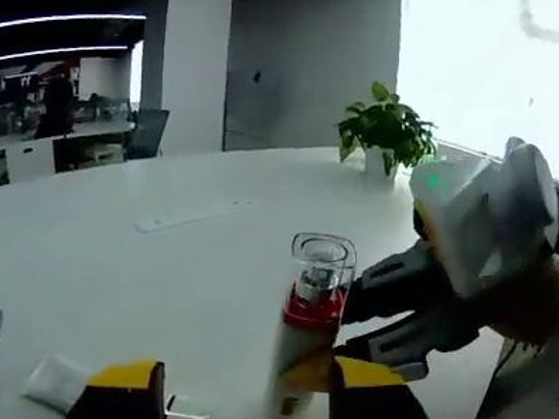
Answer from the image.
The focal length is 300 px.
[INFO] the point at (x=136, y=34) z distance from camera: 4291 mm
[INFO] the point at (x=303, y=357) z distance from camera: 175 mm
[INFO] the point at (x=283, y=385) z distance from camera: 183 mm
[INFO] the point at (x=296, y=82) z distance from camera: 3213 mm
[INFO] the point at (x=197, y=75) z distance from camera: 2778 mm
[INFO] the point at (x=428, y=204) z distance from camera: 130 mm
